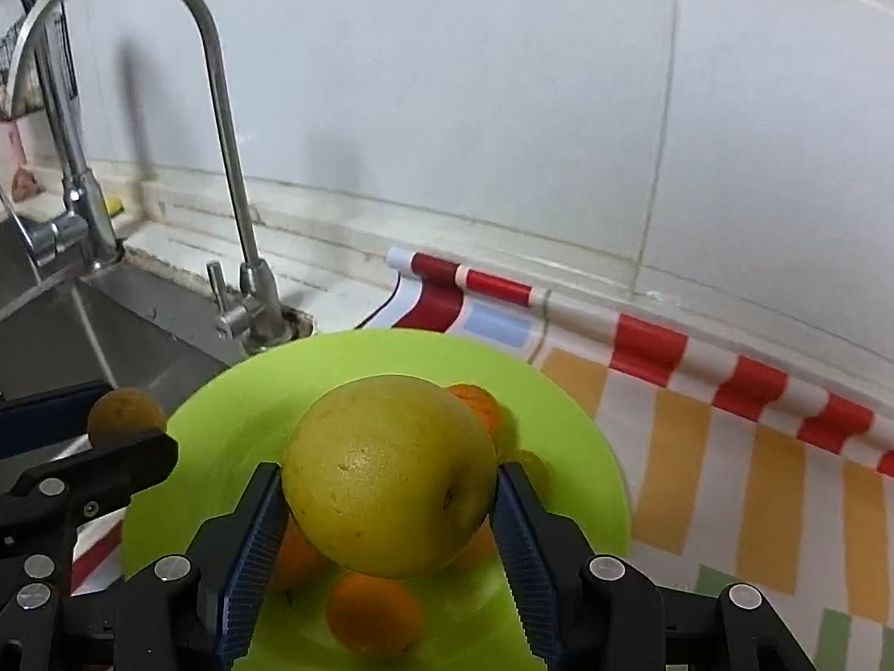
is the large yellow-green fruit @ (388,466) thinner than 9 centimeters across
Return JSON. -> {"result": true}
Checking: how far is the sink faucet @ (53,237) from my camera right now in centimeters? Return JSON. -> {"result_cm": 40.3}
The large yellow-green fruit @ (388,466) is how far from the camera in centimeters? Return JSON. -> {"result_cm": 9.8}
